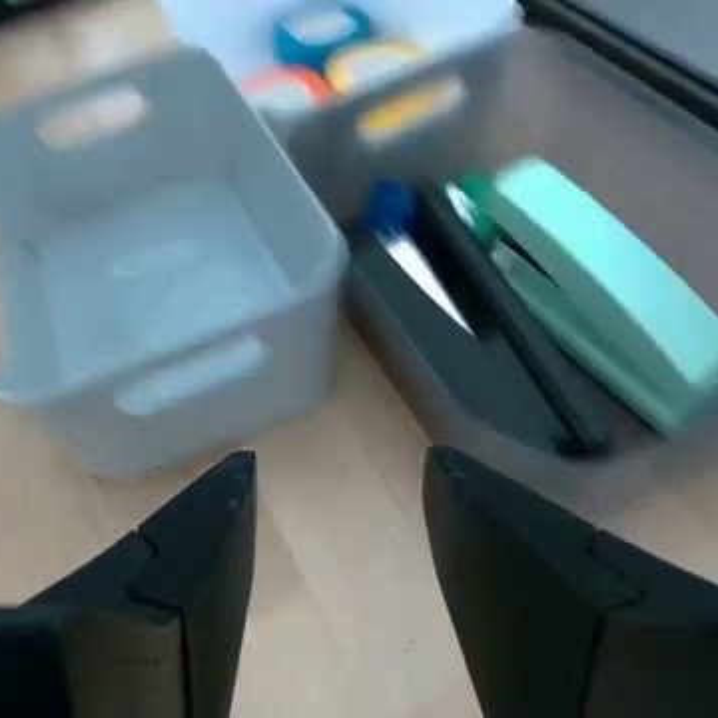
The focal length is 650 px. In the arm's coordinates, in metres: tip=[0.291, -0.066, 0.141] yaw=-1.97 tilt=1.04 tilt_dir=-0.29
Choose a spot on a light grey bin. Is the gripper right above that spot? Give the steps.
Light grey bin: pixel (168, 256)
Going straight down, the gripper lands at: (379, 678)
Error right in the picture ≈ -0.095 m
Error up in the picture ≈ 0.217 m
Picture right, in the arm's axes = (cos(yaw), sin(yaw)) = (cos(-1.97), sin(-1.97)) = (-0.389, -0.921)
Picture up, in the arm's axes = (-sin(yaw), cos(yaw)) = (0.921, -0.389)
Move = error right × picture right + error up × picture up = -0.095 × (-0.389, -0.921) + 0.217 × (0.921, -0.389) = (0.237, 0.003) m
Target = tip + move = (0.291, -0.066) + (0.237, 0.003) = (0.528, -0.063) m
Length of the move = √(0.237² + 0.003²) = 0.237 m
Lined up (within 0.02 m)? 0.237 ≥ 0.02, so no
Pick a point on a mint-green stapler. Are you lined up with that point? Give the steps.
Mint-green stapler: pixel (621, 310)
Going straight down, the gripper lands at: (379, 678)
Error right in the picture ≈ 0.104 m
Error up in the picture ≈ 0.114 m
Picture right, in the arm's axes = (cos(yaw), sin(yaw)) = (cos(-1.97), sin(-1.97)) = (-0.389, -0.921)
Picture up, in the arm's axes = (-sin(yaw), cos(yaw)) = (0.921, -0.389)
Move = error right × picture right + error up × picture up = 0.104 × (-0.389, -0.921) + 0.114 × (0.921, -0.389) = (0.065, -0.140) m
Target = tip + move = (0.291, -0.066) + (0.065, -0.140) = (0.356, -0.206) m
Length of the move = √(0.065² + (-0.140)²) = 0.154 m
Lined up (within 0.02 m)? 0.154 ≥ 0.02, so no
